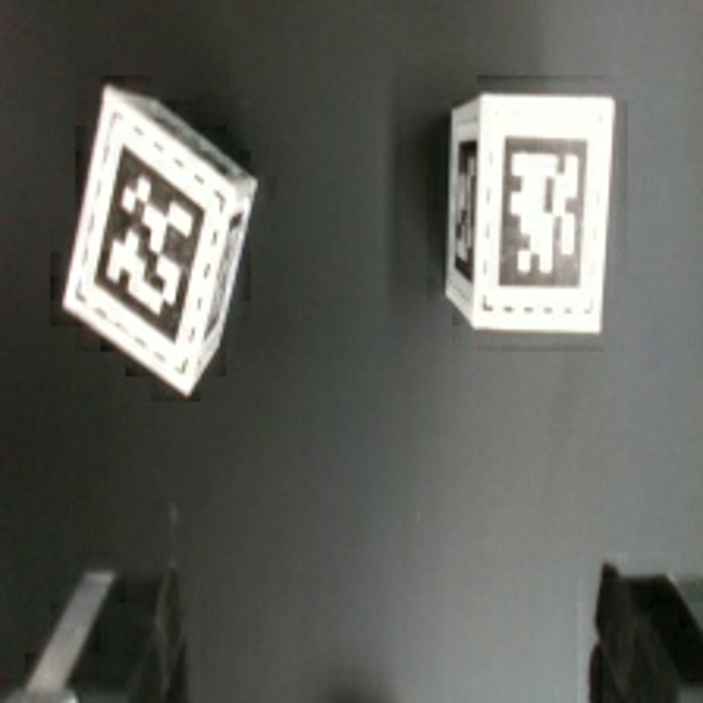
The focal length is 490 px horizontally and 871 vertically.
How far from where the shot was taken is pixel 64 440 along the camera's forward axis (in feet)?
0.484

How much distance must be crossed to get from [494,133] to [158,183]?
76 mm

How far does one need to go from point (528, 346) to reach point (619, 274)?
0.029 m

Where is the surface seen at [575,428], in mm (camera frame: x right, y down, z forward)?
(68, 14, 155)

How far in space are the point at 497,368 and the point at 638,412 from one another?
0.149ft

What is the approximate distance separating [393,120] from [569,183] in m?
0.049

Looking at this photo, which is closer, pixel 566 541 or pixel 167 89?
pixel 167 89

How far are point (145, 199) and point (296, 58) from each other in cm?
4.8

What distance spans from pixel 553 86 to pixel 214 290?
0.099 meters

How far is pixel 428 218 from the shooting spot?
0.145m

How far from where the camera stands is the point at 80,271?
113 mm

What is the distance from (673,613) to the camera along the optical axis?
0.234 feet

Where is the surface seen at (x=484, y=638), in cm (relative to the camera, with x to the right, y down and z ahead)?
(4.2, 5.4, 16.2)

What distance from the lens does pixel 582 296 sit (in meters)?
0.118

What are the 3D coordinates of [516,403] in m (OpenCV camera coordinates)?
(0.049, 0.010, 0.153)

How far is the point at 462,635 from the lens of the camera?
16.1cm

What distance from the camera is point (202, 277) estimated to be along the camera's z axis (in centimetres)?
11.5

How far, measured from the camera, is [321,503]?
154mm

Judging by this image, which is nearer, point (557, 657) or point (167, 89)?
point (167, 89)

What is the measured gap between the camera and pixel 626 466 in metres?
0.157

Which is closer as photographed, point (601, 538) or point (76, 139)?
point (76, 139)
